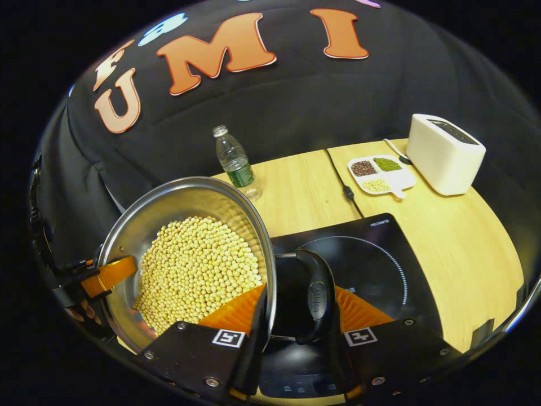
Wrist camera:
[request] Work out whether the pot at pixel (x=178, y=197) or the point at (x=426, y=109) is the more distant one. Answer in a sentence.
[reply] Comparing the point at (x=426, y=109) and the pot at pixel (x=178, y=197), the more distant object is the point at (x=426, y=109).
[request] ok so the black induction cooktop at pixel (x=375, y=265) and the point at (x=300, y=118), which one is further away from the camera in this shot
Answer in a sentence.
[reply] Of the black induction cooktop at pixel (x=375, y=265) and the point at (x=300, y=118), the one sitting further away is the point at (x=300, y=118).
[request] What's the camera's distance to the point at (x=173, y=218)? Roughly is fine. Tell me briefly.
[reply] The point at (x=173, y=218) is at a depth of 24 centimetres.
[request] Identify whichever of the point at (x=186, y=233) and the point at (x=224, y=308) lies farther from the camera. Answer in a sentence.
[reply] Of the point at (x=186, y=233) and the point at (x=224, y=308), the more remote from the camera is the point at (x=186, y=233).
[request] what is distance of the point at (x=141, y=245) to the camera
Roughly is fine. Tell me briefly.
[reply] The point at (x=141, y=245) is at a depth of 22 centimetres.
